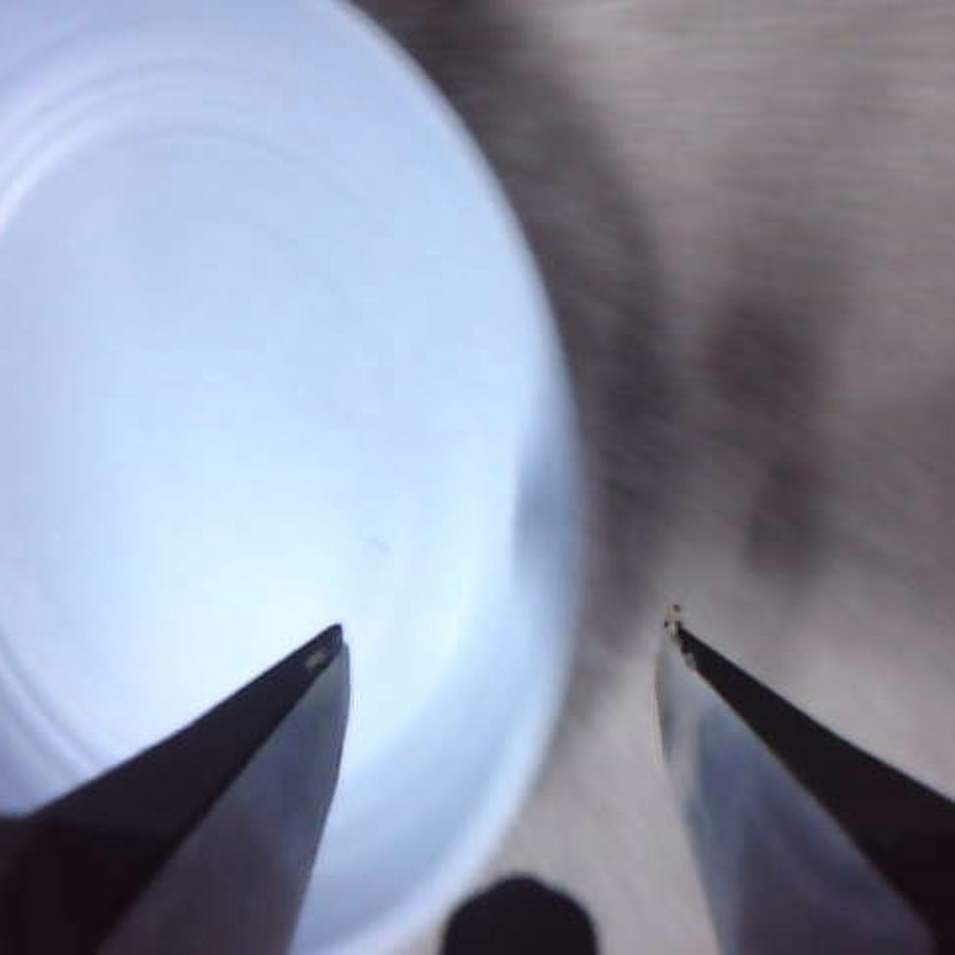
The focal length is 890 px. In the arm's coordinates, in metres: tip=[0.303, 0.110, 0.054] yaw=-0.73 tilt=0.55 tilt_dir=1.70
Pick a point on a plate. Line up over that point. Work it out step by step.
Plate: pixel (213, 388)
Spot straight below the gripper: (613, 632)
Offset right in the picture ~ -0.087 m
Offset up in the picture ~ 0.045 m
Picture right, in the arm's axes = (cos(yaw), sin(yaw)) = (cos(-0.73), sin(-0.73)) = (0.745, -0.667)
Picture up, in the arm's axes = (-sin(yaw), cos(yaw)) = (0.667, 0.745)
Move = offset right * picture right + offset up * picture up = -0.087 * (0.745, -0.667) + 0.045 * (0.667, 0.745) = (-0.035, 0.092) m
Goal = tip + move = (0.303, 0.110) + (-0.035, 0.092) = (0.268, 0.202) m
Distance to move = sqrt((-0.035)**2 + 0.092**2) = 0.098 m
Lined up already (within 0.02 m)? 0.098 >= 0.02, so no
